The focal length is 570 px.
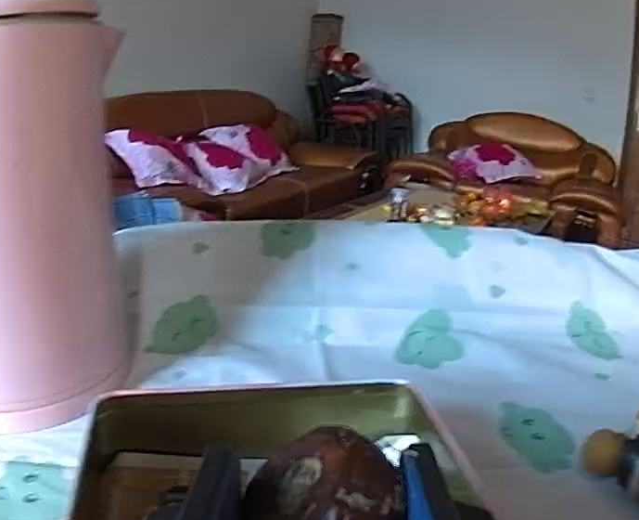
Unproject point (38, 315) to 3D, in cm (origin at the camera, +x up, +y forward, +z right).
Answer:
(-2.6, 27.1, -14.8)

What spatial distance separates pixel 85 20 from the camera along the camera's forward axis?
26.1 cm

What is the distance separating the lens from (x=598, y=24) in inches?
144.05

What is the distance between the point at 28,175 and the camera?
25.2 cm

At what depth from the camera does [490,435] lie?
0.295 m

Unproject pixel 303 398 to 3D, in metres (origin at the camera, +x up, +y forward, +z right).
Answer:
(-0.064, 0.256, -0.007)

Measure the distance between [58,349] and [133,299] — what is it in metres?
0.124

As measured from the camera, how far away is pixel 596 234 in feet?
10.048

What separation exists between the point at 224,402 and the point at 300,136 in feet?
12.665

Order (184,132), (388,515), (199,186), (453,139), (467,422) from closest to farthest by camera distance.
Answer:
(388,515), (467,422), (199,186), (184,132), (453,139)

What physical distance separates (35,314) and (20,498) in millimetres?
96

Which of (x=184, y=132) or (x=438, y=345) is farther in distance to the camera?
(x=184, y=132)

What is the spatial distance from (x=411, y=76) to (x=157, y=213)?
3.339 metres

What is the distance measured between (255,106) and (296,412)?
3.559m

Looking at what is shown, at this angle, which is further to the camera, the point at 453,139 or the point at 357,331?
the point at 453,139

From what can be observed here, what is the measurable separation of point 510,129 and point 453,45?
0.923 m

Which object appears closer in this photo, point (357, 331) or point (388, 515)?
point (388, 515)

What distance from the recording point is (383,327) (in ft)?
1.340

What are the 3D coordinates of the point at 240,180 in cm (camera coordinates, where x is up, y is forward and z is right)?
(39.0, 273.8, -38.3)

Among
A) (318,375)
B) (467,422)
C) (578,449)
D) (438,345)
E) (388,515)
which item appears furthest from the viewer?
(438,345)

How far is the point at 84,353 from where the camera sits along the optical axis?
29.6cm

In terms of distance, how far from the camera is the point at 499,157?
3.472m

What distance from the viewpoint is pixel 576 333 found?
1.394 feet
